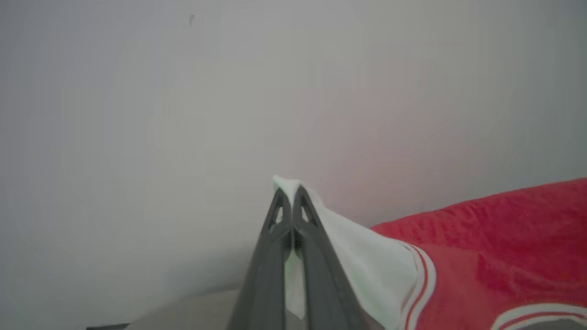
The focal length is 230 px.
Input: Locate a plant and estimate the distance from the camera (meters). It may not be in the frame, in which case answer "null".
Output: null
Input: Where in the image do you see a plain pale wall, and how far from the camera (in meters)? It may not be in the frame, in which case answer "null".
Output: <183, 91>, 0.320 meters
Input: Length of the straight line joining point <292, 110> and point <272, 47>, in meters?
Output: 0.091 meters.
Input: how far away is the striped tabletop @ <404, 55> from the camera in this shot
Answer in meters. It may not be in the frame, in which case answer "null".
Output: null
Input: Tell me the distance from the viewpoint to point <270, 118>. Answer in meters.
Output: 0.345 meters.
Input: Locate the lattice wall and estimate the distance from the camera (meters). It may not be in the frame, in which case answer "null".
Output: null
